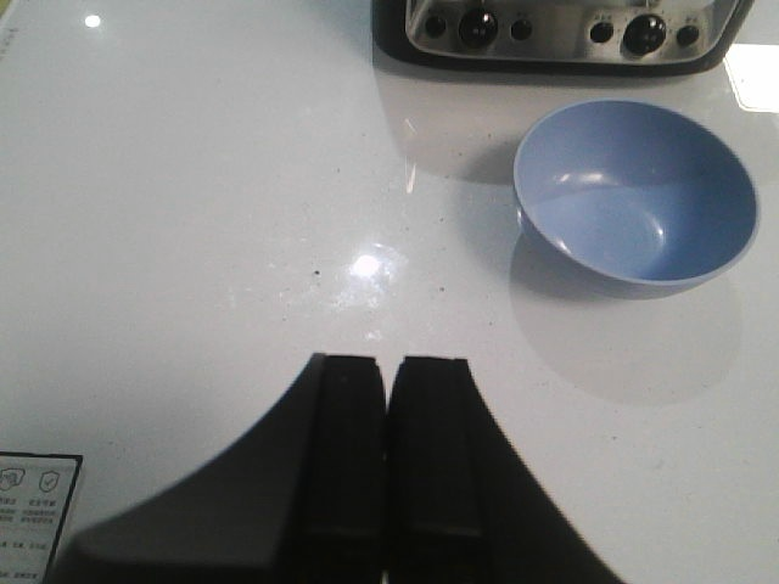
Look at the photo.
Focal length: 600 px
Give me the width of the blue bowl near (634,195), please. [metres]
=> 0.133 metres
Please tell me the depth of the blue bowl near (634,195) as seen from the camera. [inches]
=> 15.6 inches
